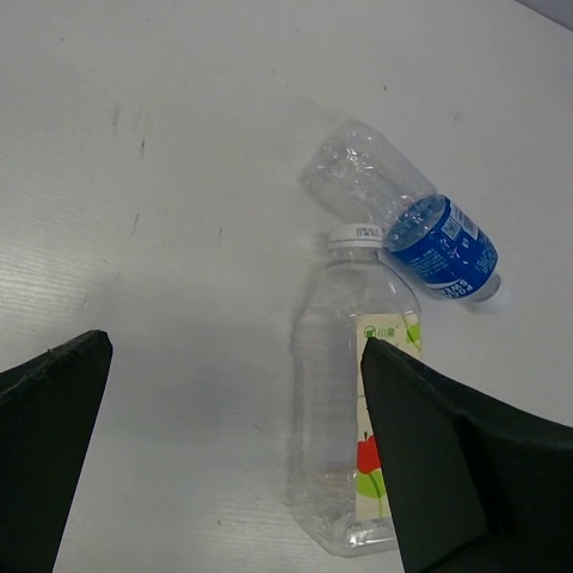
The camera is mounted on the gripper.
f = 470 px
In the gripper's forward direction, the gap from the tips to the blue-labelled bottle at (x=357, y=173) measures 21 cm.
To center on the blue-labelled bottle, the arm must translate right.
